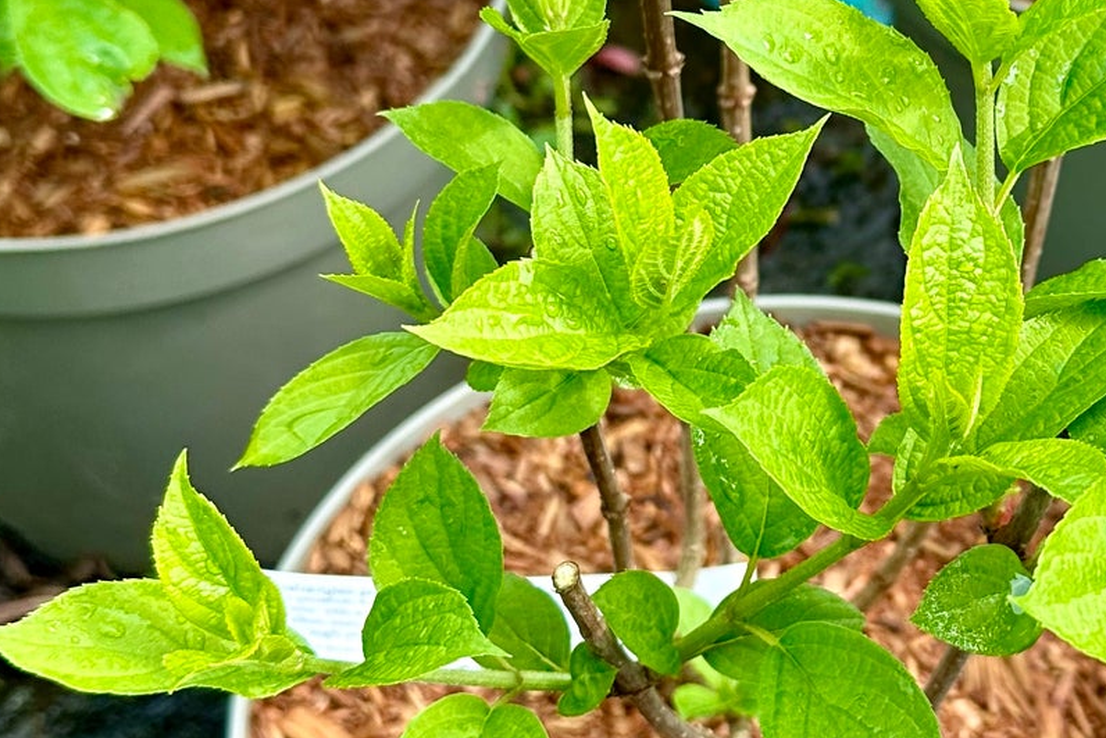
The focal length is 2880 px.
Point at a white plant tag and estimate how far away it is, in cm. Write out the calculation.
Position in the image: (356, 591)
Opposite edges: (285, 612), (746, 576)
Size in the image = sqrt((746 - 285)**2 + (612 - 576)**2) = 462 px
Actual size ~ 9.8 cm
Depth = focal length * actual size / size in the image = 2880 * 9.8 / 462 = 61.1 cm
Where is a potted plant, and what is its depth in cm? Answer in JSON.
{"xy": [798, 449], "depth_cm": 48.0}
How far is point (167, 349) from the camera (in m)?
0.82
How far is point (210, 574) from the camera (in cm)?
50.5
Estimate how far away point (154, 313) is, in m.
0.81
